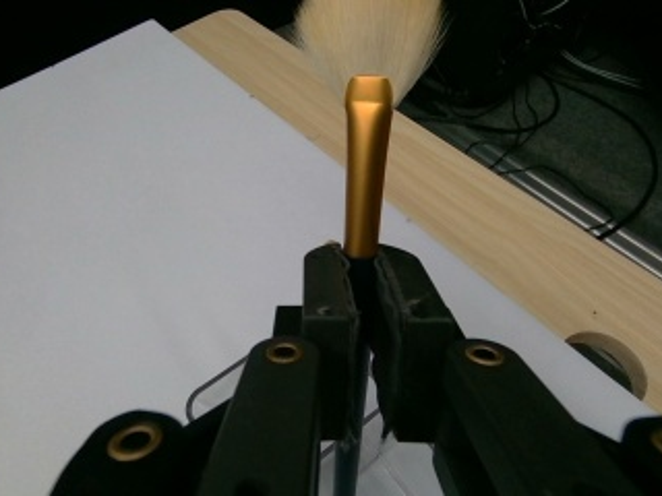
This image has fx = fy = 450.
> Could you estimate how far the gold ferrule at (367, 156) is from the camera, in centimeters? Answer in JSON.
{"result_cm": 8.9}
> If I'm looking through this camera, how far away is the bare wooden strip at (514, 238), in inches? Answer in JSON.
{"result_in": 13.4}
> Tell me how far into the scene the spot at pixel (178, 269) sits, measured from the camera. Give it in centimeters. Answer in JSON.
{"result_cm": 30.9}
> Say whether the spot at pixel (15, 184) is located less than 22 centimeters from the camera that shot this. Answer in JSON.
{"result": false}
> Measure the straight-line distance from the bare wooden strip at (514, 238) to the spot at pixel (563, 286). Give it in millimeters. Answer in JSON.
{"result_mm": 48}
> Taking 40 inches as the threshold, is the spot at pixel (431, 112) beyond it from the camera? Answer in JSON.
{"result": true}
